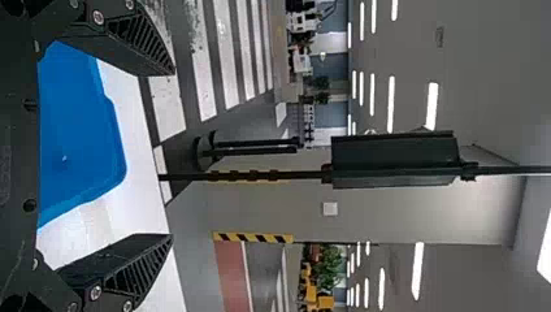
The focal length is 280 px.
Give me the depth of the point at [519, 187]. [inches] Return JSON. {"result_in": 87.6}
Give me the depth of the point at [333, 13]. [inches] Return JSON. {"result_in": 467.1}
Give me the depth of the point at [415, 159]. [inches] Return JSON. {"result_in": 63.0}
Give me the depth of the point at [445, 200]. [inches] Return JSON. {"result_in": 92.3}
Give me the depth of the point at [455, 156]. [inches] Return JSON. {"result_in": 61.8}
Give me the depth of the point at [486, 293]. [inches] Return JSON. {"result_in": 111.2}
